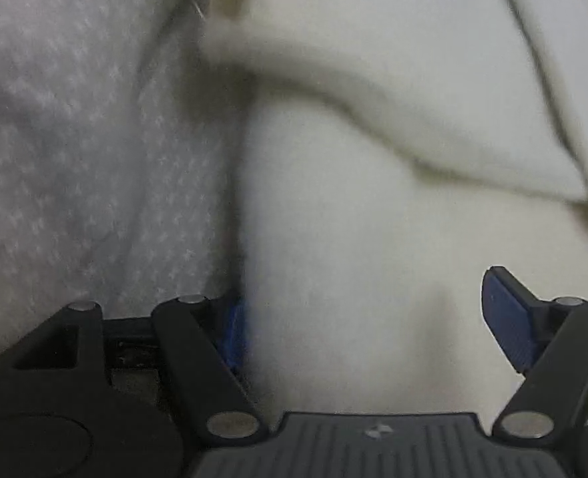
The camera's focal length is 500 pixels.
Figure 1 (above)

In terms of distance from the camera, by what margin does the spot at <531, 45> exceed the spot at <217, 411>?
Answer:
164 mm
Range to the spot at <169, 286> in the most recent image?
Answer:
143 mm
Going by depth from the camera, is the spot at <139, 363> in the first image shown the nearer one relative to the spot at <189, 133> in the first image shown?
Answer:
Yes
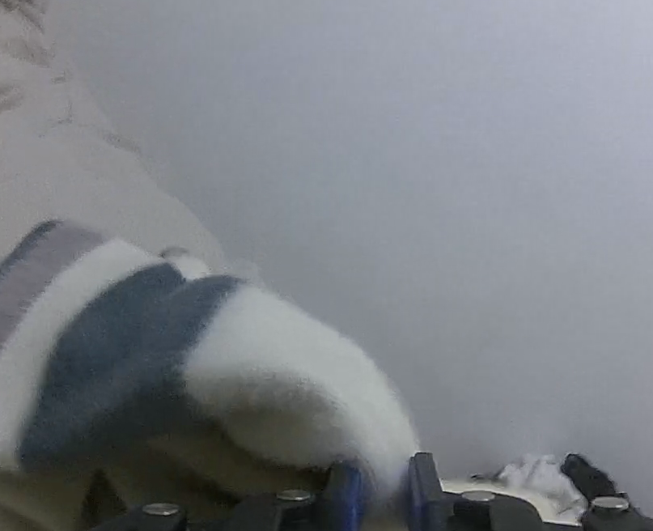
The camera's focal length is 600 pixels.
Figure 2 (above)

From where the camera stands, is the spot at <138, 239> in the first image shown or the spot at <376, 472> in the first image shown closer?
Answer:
The spot at <376, 472> in the first image shown
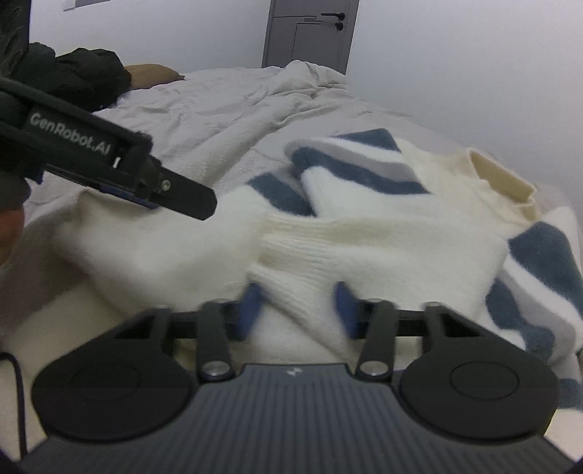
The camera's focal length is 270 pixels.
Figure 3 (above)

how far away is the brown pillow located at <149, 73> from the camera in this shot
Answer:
700 mm
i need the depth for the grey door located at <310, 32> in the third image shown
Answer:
1445 mm
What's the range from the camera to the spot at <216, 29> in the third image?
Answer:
1482 mm
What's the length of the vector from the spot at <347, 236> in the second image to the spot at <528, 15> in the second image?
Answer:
616 mm
